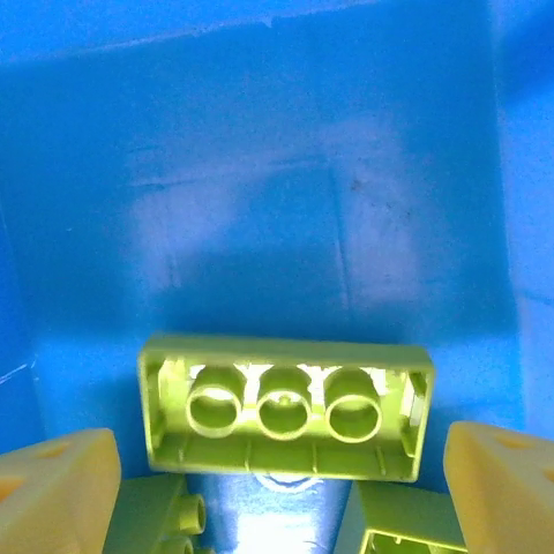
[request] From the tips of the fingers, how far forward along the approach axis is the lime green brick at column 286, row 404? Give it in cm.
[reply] about 1.8 centimeters
